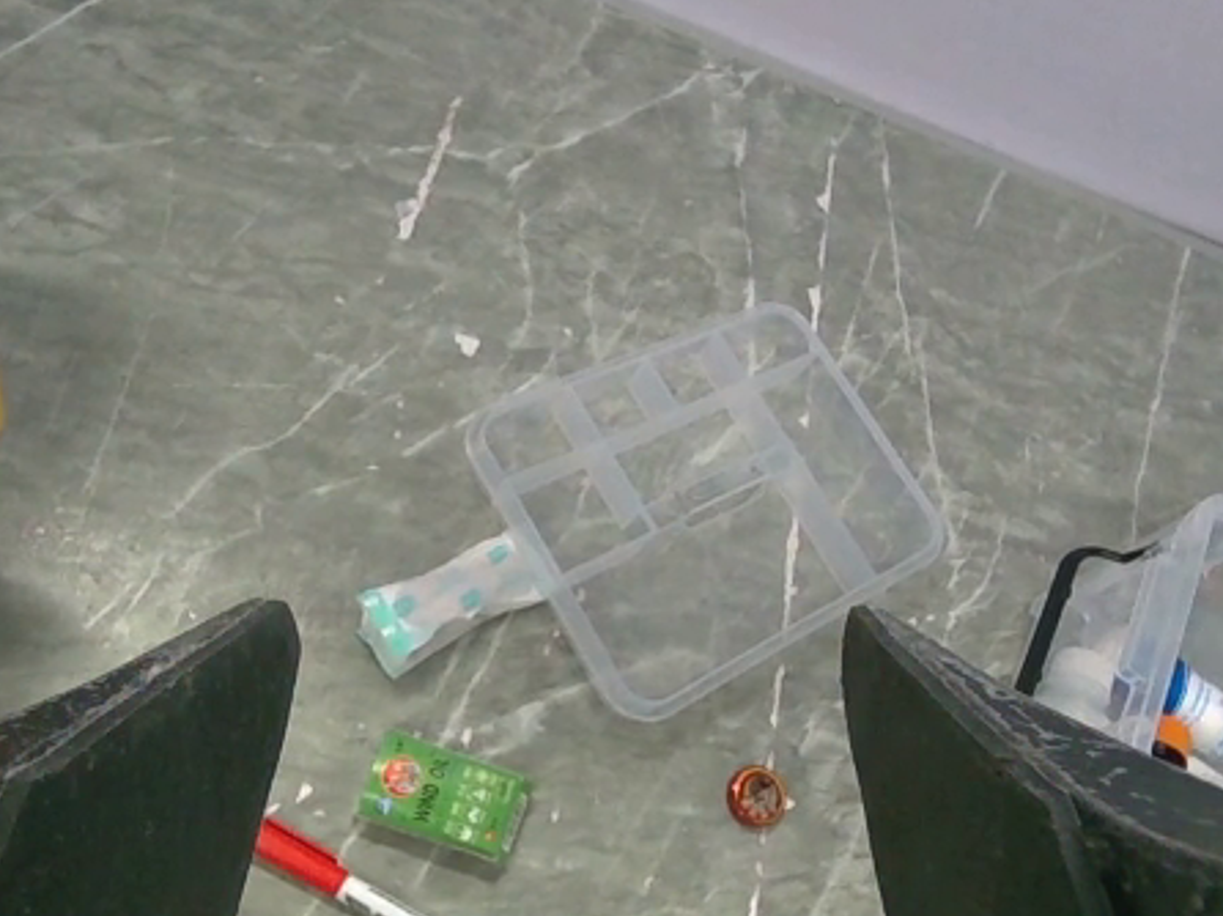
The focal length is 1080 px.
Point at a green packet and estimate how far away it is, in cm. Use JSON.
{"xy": [426, 791], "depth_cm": 40.6}
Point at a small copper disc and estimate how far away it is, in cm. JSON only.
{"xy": [755, 791], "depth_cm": 46.5}
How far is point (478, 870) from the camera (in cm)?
42.1
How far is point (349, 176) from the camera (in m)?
0.538
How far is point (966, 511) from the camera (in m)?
0.575
